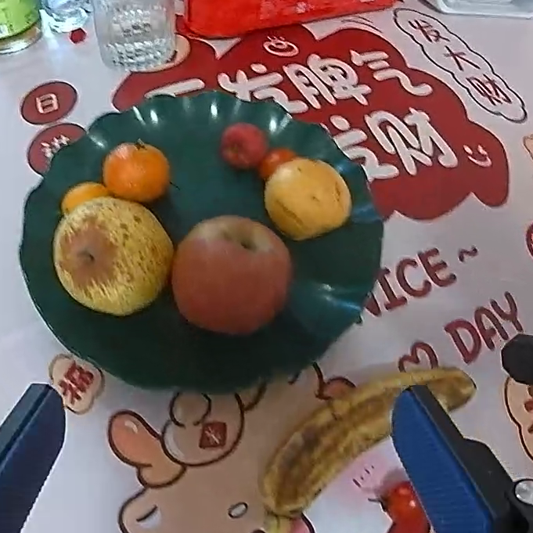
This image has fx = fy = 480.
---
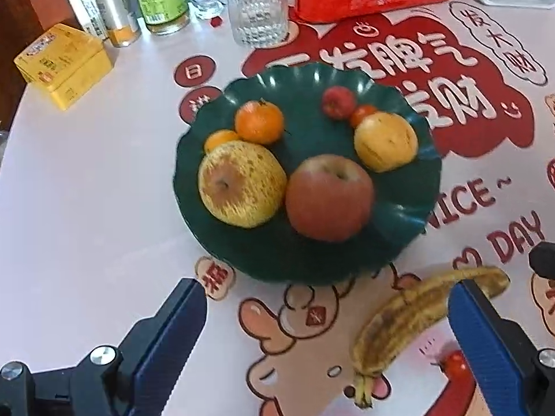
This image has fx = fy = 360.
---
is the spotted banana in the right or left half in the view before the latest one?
right
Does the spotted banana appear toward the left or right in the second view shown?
right
